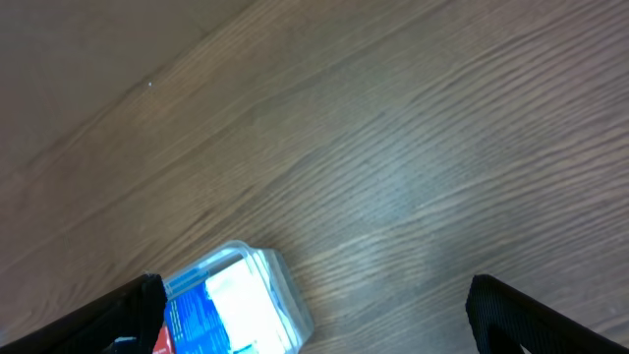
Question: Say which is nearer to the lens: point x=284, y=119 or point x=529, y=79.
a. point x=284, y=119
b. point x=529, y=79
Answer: b. point x=529, y=79

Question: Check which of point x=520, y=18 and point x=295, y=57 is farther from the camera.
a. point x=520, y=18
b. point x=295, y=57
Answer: b. point x=295, y=57

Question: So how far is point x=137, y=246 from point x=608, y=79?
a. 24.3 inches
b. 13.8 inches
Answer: a. 24.3 inches

